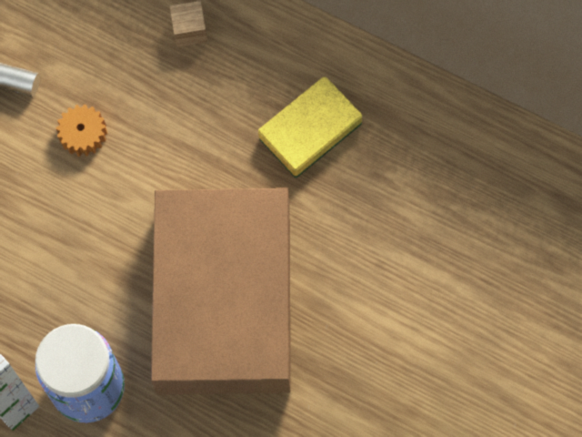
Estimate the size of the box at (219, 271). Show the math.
Real span ≈ 21.2 cm
Edges: (219, 189), (221, 393)
Span in the image = √((221 − 219)² + (393 − 189)²) = 204 px
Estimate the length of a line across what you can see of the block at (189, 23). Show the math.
Real span ≈ 3.5 cm
Edges: (173, 26), (204, 21)
Span in the image = √((204 − 173)² + (26 − 21)²) = 31 px
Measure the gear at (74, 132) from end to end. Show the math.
Real span ≈ 5.2 cm
Edges: (58, 139), (103, 122)
Span in the image = √((103 − 58)² + (139 − 122)²) = 48 px
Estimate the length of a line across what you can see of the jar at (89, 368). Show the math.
Real span ≈ 7.6 cm
Edges: (45, 390), (114, 356)
Span in the image = √((114 − 45)² + (390 − 356)²) = 77 px
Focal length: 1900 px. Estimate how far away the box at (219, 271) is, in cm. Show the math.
Depth = focal length × real span / span in the image = 1900 × 21.2 / 204 = 197.5 cm
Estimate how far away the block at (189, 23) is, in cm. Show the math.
Depth = focal length × real span / span in the image = 1900 × 3.5 / 31 = 214.5 cm
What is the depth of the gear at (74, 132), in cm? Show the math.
Depth = focal length × real span / span in the image = 1900 × 5.2 / 48 = 205.8 cm
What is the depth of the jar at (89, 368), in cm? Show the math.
Depth = focal length × real span / span in the image = 1900 × 7.6 / 77 = 187.5 cm
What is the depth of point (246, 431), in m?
1.962
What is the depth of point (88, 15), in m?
2.119
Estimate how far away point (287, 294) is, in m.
1.945
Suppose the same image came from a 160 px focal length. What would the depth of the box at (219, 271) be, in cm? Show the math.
Depth = focal length × real span / span in the image = 160 × 21.2 / 204 = 16.6 cm
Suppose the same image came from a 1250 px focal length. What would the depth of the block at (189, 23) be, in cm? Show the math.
Depth = focal length × real span / span in the image = 1250 × 3.5 / 31 = 141.1 cm
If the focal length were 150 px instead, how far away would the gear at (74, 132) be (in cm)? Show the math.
Depth = focal length × real span / span in the image = 150 × 5.2 / 48 = 16.2 cm
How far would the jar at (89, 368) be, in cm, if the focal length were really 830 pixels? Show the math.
Depth = focal length × real span / span in the image = 830 × 7.6 / 77 = 81.9 cm
